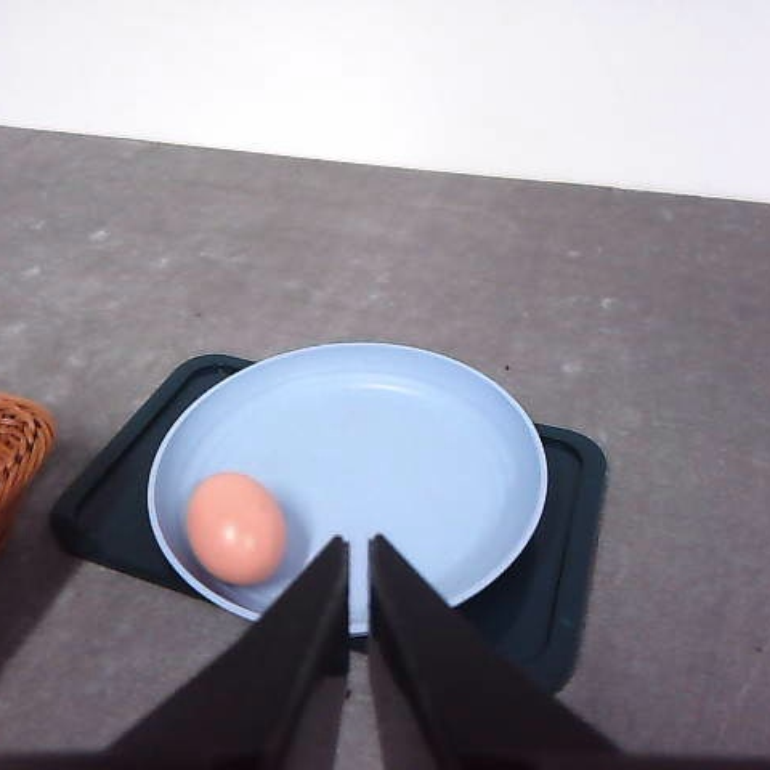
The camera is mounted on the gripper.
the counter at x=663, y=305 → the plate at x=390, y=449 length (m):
0.251
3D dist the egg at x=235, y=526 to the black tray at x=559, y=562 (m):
0.155
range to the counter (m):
0.522
